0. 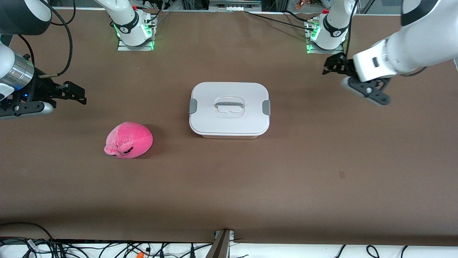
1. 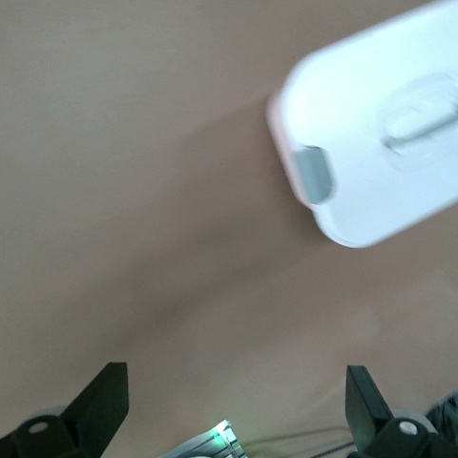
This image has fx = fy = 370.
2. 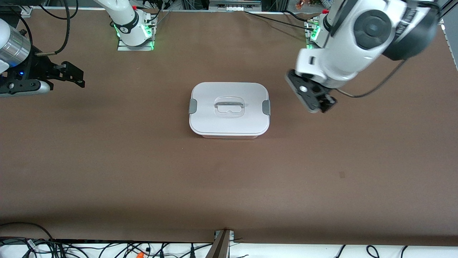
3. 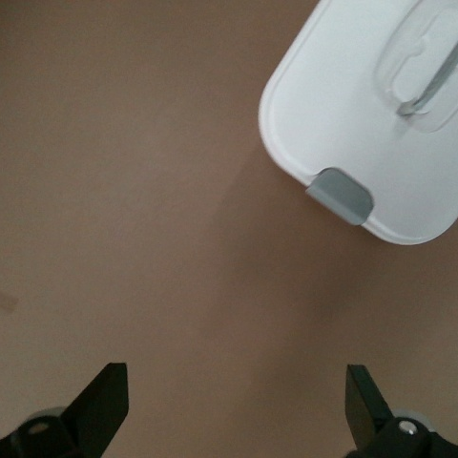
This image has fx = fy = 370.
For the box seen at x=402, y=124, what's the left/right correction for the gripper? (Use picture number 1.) 180 millimeters to the right.
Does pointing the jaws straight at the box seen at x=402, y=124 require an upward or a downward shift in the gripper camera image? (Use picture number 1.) Up.
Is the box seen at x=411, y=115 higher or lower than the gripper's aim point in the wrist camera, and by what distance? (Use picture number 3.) 160 millimeters up.
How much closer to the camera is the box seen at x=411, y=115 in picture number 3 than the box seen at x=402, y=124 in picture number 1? 86 millimeters.
